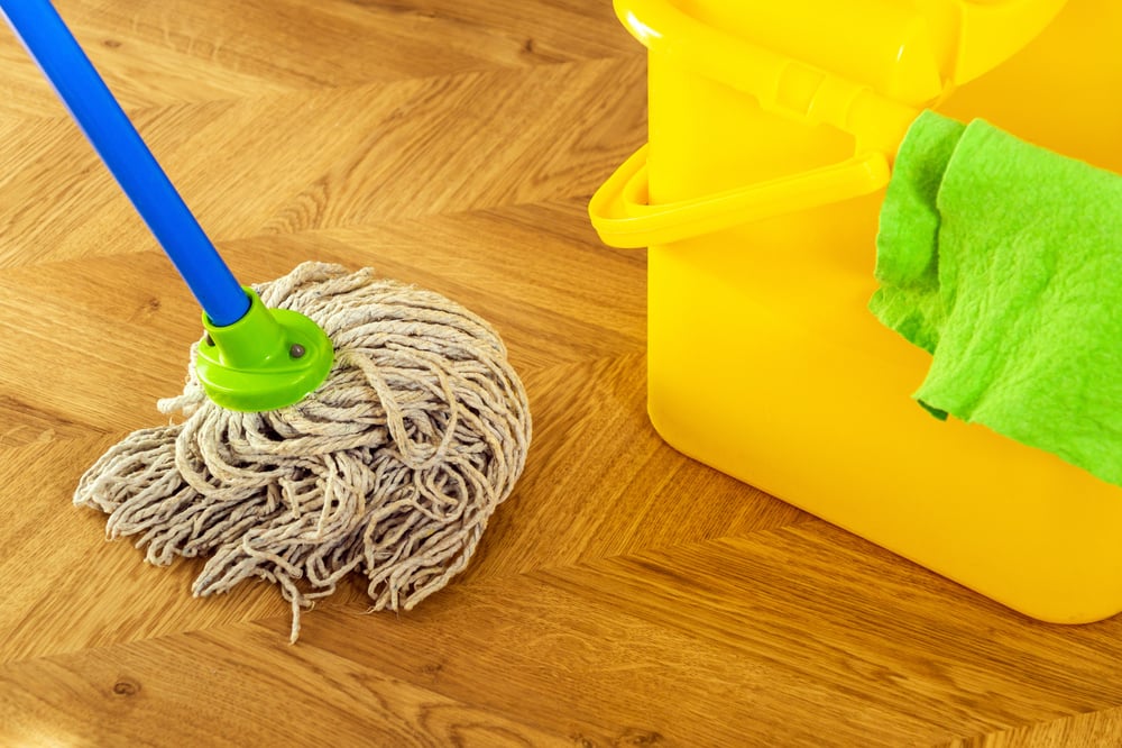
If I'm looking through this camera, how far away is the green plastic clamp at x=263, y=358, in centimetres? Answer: Around 123.6 centimetres.
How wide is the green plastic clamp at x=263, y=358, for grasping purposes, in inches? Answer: Around 3.4 inches.
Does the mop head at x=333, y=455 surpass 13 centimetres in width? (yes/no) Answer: Yes.
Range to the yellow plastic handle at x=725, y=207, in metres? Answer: Around 1.142 metres.
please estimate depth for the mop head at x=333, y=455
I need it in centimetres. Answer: Around 124.9 centimetres.
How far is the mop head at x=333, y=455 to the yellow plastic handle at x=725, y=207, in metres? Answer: Around 0.296 metres.
